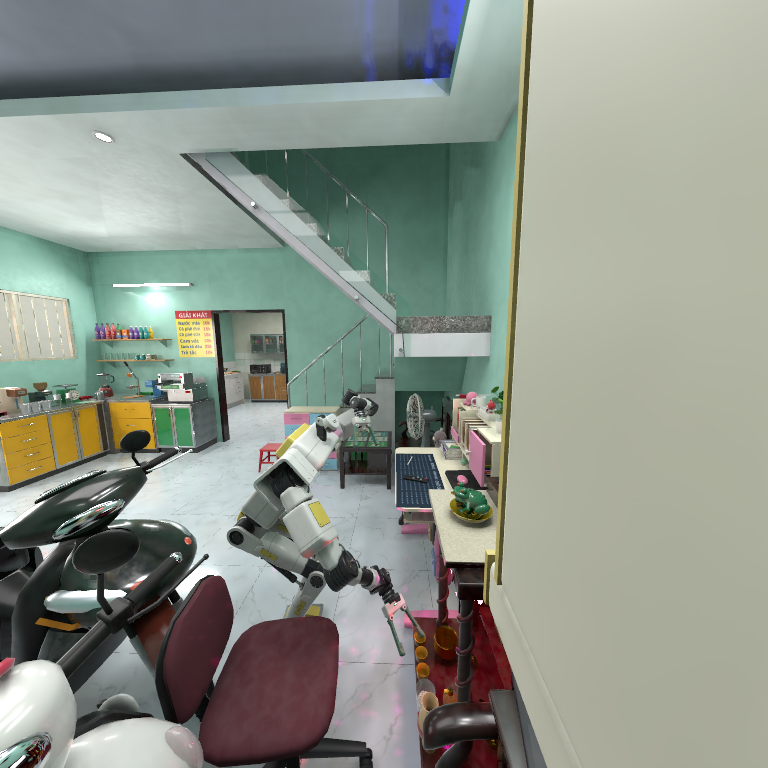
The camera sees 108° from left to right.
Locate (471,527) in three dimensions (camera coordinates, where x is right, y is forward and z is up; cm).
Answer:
(34.7, 109.5, -56.9)

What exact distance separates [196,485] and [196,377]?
206.9cm

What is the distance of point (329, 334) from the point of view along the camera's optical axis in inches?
173.85

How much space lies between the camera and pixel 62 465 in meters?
3.58

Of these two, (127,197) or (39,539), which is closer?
(39,539)

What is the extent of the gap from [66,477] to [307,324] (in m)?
3.62

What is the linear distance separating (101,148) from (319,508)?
10.389 feet

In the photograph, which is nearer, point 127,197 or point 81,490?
point 81,490

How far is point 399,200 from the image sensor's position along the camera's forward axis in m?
4.10

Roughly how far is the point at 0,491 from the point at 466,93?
231.64 inches

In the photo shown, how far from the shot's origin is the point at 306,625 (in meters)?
1.13

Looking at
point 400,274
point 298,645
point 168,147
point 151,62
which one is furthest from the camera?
point 400,274

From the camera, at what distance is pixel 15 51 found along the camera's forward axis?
1.68 meters

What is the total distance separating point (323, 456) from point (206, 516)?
220.0 cm

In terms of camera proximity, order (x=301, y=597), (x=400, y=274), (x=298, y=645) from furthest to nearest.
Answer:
(x=400, y=274)
(x=301, y=597)
(x=298, y=645)

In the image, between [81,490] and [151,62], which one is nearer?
[81,490]

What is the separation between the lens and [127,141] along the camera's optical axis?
6.731ft

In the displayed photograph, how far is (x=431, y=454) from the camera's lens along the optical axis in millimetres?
2167

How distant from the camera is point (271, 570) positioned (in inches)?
78.94

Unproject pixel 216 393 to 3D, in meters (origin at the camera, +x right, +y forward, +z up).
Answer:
(-2.808, 4.629, -0.159)

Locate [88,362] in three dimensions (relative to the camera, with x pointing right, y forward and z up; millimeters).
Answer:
(-4731, 4420, 344)

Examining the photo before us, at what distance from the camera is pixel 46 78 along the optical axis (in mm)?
1847

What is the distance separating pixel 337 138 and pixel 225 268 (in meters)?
3.15
